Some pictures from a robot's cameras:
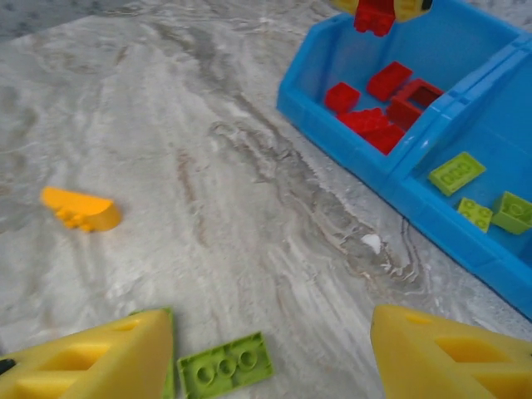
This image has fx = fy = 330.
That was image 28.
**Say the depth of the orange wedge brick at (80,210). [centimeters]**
27.6

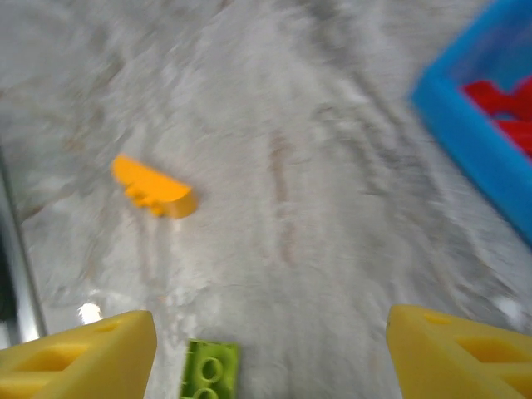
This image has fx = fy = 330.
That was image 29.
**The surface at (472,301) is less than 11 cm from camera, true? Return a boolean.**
False

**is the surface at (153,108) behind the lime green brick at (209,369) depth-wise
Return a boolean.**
True

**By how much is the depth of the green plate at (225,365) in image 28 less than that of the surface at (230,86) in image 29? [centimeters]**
8.1

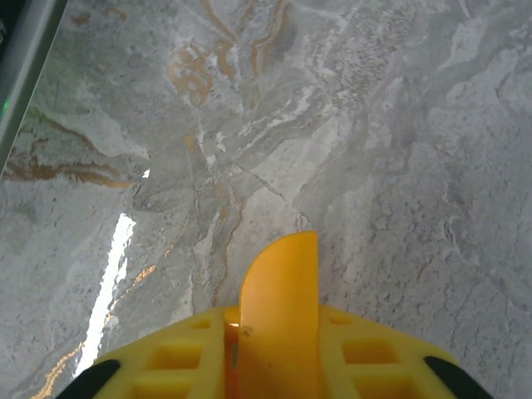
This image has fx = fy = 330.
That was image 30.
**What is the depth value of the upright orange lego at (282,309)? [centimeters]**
7.7

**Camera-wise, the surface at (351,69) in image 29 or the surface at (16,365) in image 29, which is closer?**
surface at (16,365) in image 29

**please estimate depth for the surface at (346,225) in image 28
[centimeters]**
33.0

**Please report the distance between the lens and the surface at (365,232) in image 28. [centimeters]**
32.7

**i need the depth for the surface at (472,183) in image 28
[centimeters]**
37.1

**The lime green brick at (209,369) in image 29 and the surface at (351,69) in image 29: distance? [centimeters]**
30.1

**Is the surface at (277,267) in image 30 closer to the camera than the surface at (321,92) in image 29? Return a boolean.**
True

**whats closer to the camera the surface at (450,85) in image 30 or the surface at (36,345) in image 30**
surface at (36,345) in image 30

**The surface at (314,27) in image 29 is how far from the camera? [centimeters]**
36.0

